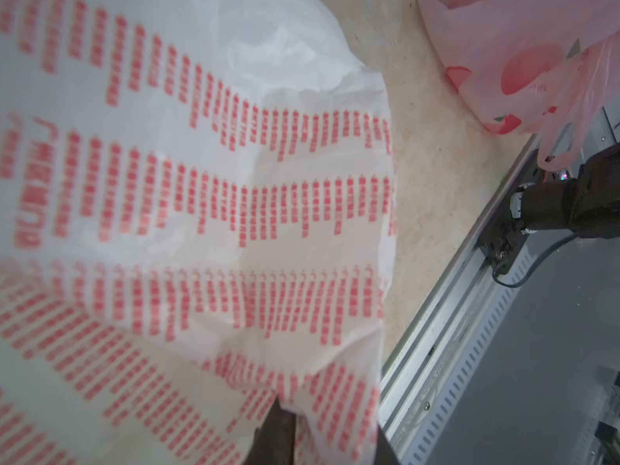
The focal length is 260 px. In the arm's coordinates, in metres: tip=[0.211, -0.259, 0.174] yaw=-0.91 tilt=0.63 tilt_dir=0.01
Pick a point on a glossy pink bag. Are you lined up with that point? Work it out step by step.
Glossy pink bag: at (518, 57)
Spot straight below the gripper: (240, 305)
Error right in the picture ~ 0.265 m
Error up in the picture ~ 0.233 m
Picture right, in the arm's axes = (cos(yaw), sin(yaw)) = (cos(-0.91), sin(-0.91)) = (0.614, -0.790)
Picture up, in the arm's axes = (-sin(yaw), cos(yaw)) = (0.790, 0.614)
Move = error right * picture right + error up * picture up = 0.265 * (0.614, -0.790) + 0.233 * (0.790, 0.614) = (0.347, -0.066) m
Target = tip + move = (0.211, -0.259) + (0.347, -0.066) = (0.558, -0.325) m
Length of the move = sqrt(0.347**2 + (-0.066)**2) = 0.353 m
Lined up (within 0.02 m)? 0.353 >= 0.02, so no
